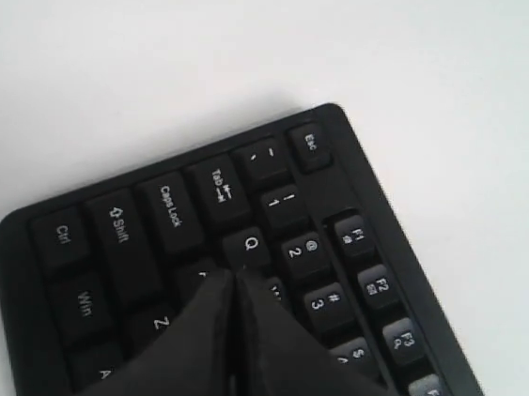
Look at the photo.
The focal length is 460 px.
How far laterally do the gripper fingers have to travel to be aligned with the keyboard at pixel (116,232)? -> 3.9 centimeters to the left.
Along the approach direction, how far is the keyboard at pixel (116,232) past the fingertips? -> Roughly 4.6 centimeters.
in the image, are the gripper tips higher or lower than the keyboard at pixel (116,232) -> Lower.
